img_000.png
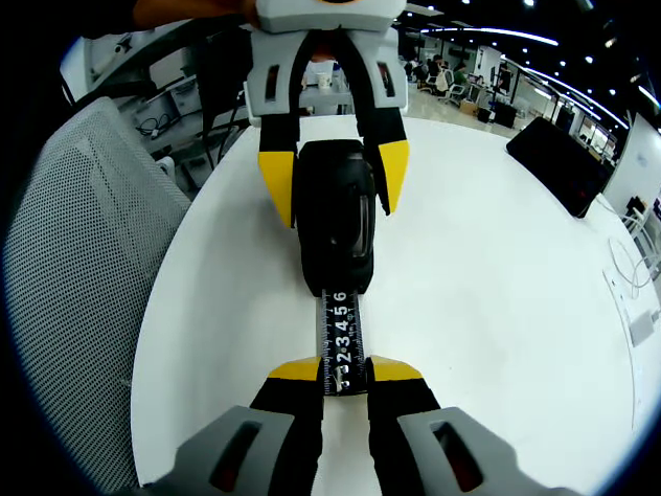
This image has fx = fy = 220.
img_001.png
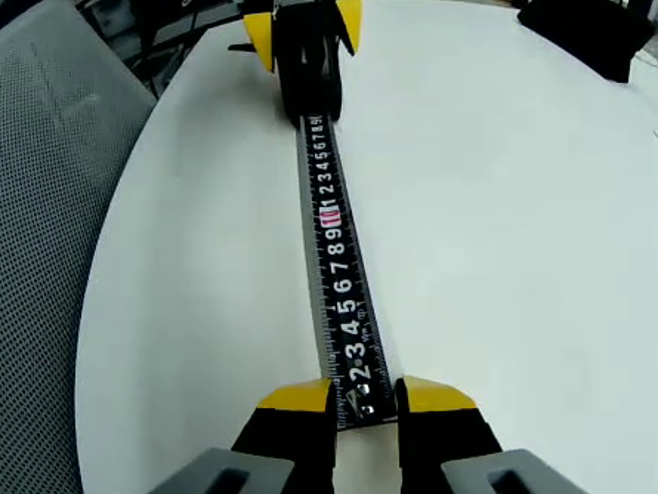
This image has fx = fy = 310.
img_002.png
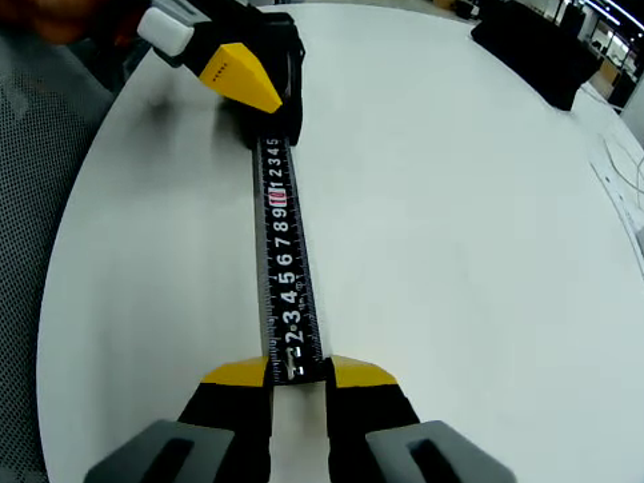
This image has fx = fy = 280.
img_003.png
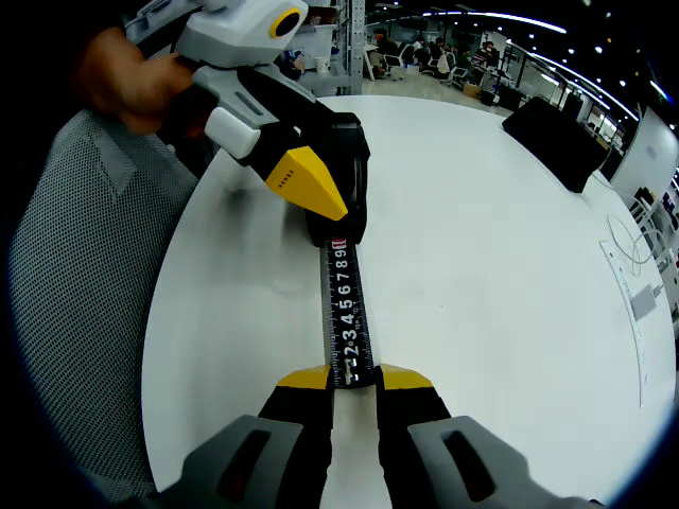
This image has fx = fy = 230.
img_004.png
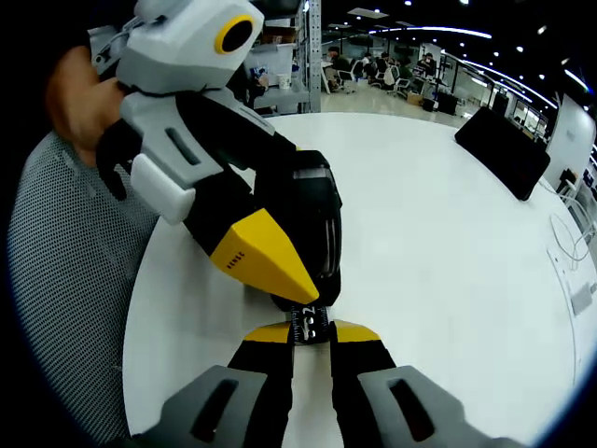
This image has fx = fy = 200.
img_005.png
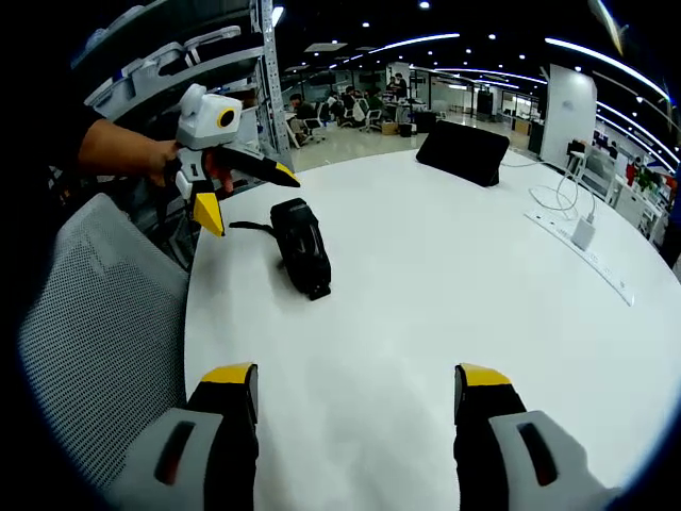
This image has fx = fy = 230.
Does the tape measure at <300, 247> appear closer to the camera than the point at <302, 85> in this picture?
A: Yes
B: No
A
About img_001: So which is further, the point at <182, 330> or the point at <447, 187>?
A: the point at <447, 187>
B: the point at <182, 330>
A
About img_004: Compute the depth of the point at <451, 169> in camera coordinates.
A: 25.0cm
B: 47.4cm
A
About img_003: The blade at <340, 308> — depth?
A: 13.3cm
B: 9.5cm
A
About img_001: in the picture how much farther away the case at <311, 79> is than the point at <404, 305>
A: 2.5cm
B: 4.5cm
B
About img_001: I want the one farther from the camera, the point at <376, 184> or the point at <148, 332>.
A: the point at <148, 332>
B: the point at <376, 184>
B
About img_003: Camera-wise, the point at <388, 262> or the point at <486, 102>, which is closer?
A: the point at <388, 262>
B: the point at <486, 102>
A
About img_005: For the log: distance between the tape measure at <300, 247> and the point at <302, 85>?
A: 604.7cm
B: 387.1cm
A
